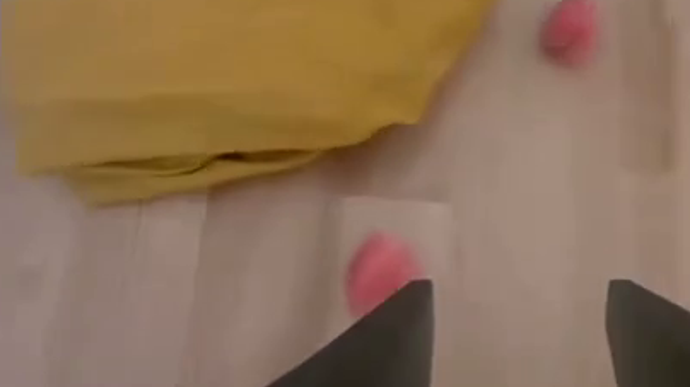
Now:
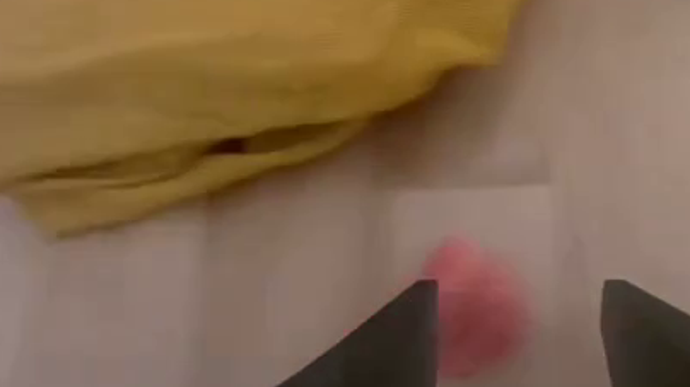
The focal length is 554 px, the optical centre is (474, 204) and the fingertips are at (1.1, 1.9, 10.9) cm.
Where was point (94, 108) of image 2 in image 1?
[147, 124]
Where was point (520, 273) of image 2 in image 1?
[424, 259]
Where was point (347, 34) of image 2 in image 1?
[326, 98]
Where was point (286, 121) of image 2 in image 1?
[278, 146]
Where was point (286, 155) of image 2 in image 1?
[269, 167]
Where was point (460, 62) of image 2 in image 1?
[396, 121]
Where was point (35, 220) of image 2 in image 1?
[78, 193]
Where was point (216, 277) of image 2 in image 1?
[212, 243]
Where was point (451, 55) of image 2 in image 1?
[391, 116]
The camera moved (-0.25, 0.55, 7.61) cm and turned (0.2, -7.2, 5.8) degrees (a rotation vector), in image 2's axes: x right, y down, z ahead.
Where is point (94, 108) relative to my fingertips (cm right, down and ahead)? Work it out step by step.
In image 1: (147, 124)
Lens distortion: small
Corrected for the turn = (147, 124) rotated by (-0.2, 7.2, -5.8) degrees = (229, 159)
Shift in x = 229 - 94 = 135 px
Pixels from centre = 229 - 474 = -245 px
Depth = (focal length · move right - pixels from centre · move ahead) / shift = (554 · (-0.25) - (-245) · 7.61) / 135 = (-138.5 - (-1864.45)) / 135 = 1725.95 / 135 = 12.8 cm
Right of the camera = (x - centre x) · depth / focal length = (94 - 474) · 12.8 / 554 = -8.8 cm
Down from the camera = (y - centre y) · depth / focal length = (108 - 204) · 12.8 / 554 = -2.2 cm
From the fingertips = (right, down, depth) - fingertips = (-8.8, -2.2, 12.8) - (1.1, 1.9, 10.9) = (-9.9, -4.1, 1.9) cm
Is that point where the fingertips would close? no
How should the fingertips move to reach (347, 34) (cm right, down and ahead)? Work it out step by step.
In image 1: (326, 98)
Lens distortion: small
Corrected for the turn = (326, 98) rotated by (-0.2, 7.2, -5.8) degrees = (389, 114)
Shift in y = 114 - 34 = 80 px
Pixels from centre = 114 - 204 = -90 px
Depth = (focal length · move down - pixels from centre · move ahead) / shift = (554 · 0.55 - (-90) · 7.61) / 80 = (304.7 - (-684.9)) / 80 = 989.6 / 80 = 12.4 cm
Right of the camera = (x - centre x) · depth / focal length = (347 - 474) · 12.4 / 554 = -2.8 cm
Down from the camera = (y - centre y) · depth / focal length = (34 - 204) · 12.4 / 554 = -3.8 cm
From the fingertips = (right, down, depth) - fingertips = (-2.8, -3.8, 12.4) - (1.1, 1.9, 10.9) = (-3.9, -5.7, 1.5) cm
Is that point where the fingertips would close? no
